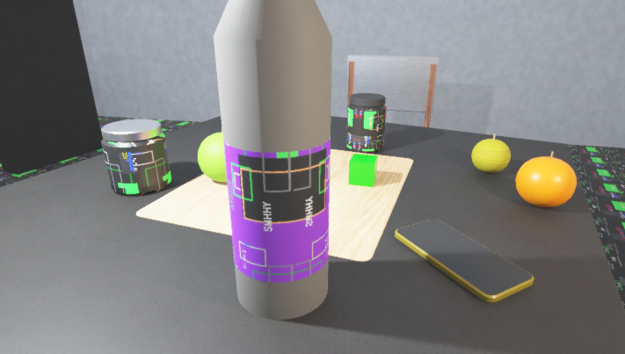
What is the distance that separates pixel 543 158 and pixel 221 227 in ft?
1.460

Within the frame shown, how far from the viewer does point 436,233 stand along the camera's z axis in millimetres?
471

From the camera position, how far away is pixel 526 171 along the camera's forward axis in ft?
1.775

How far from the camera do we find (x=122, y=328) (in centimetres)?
34.1

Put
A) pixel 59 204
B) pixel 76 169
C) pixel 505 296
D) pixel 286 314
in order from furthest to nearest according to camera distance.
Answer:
pixel 76 169, pixel 59 204, pixel 505 296, pixel 286 314

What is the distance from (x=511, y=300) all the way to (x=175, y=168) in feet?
1.820

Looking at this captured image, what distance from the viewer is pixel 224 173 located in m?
0.604

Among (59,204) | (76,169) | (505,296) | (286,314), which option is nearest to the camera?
(286,314)

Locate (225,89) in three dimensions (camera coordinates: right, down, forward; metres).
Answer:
(-0.062, -0.063, 0.289)

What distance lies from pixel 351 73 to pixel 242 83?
1.700 metres

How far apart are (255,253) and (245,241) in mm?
13

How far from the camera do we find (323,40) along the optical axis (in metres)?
0.281

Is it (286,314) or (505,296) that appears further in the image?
(505,296)

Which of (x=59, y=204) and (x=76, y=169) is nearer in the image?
(x=59, y=204)

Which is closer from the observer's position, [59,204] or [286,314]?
[286,314]

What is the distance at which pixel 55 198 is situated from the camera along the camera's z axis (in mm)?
584

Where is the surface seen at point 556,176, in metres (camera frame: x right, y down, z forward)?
(0.323, -0.001, 0.515)

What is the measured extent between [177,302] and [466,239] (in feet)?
1.053

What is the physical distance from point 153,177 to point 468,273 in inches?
17.57

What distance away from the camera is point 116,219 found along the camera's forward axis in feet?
1.718

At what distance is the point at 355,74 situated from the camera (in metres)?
1.914

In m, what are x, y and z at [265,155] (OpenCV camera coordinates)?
(-0.035, -0.015, 0.291)

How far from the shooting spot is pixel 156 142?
0.580m
